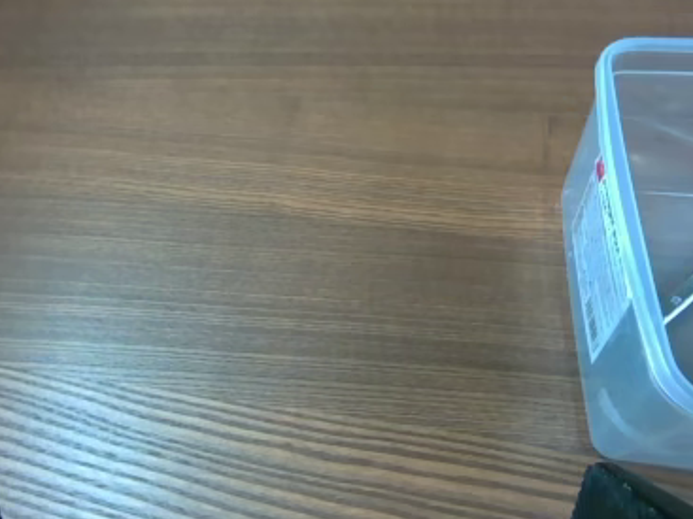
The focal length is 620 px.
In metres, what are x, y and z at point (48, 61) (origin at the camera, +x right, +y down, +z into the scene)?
(-0.227, -0.151, 0.449)

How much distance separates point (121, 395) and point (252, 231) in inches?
4.70

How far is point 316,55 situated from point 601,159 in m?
0.23

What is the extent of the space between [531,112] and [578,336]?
16.7 cm

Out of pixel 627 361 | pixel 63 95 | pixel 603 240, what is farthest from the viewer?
pixel 63 95

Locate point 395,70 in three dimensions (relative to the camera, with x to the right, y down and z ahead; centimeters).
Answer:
(3.3, -13.2, 43.8)

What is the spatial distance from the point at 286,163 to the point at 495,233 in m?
0.14

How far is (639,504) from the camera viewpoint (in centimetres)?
8.2

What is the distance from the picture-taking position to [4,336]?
0.32 m

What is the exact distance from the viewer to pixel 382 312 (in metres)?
0.33

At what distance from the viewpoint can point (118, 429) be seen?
0.30 metres

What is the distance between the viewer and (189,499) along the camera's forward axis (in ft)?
0.92

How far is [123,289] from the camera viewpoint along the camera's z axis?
1.113ft

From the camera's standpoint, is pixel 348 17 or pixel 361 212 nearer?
pixel 361 212

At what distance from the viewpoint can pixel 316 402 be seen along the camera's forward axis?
0.30 meters

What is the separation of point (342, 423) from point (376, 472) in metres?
0.03

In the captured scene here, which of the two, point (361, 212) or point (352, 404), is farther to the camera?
point (361, 212)

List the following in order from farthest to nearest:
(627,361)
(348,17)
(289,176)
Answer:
(348,17)
(289,176)
(627,361)

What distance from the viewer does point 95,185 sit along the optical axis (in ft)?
1.25

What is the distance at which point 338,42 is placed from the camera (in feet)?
1.49

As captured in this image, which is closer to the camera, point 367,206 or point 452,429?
point 452,429

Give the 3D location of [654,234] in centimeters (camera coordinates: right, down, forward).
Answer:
(17.2, -1.3, 36.0)

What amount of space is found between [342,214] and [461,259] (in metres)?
0.07
